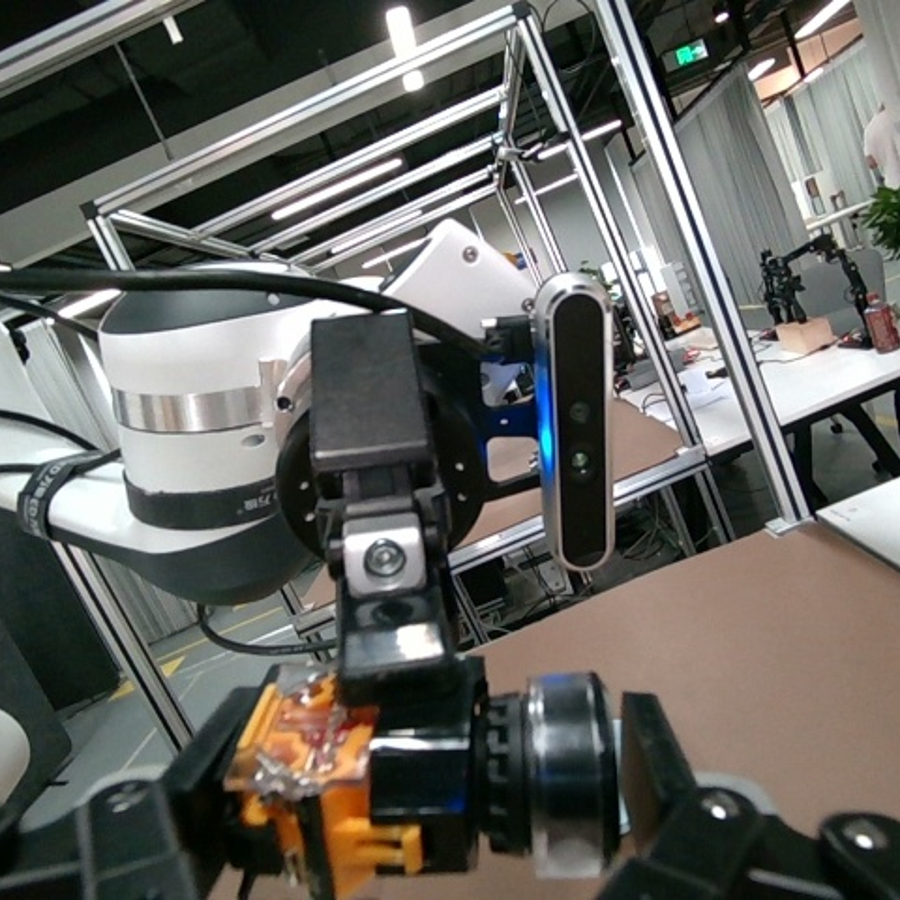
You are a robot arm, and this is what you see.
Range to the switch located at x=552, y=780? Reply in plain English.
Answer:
The depth is 12.2 centimeters.
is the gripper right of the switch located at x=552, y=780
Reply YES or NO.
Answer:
NO.
